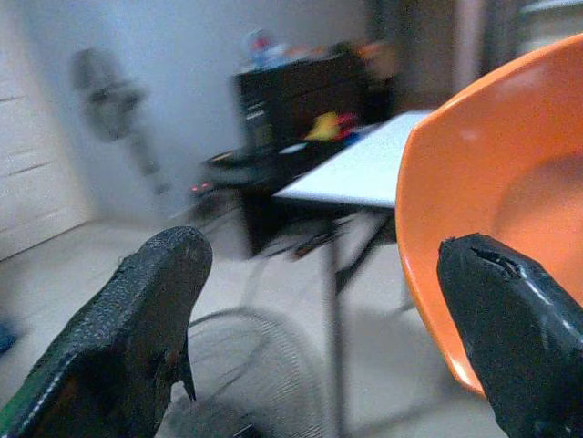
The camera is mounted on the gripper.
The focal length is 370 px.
distance pixel 135,348 to pixel 402,188 (mm): 146
distance pixel 499,294 to pixel 566,80 (mm): 140
distance pixel 122,269 to pixel 485,276 (mm): 74
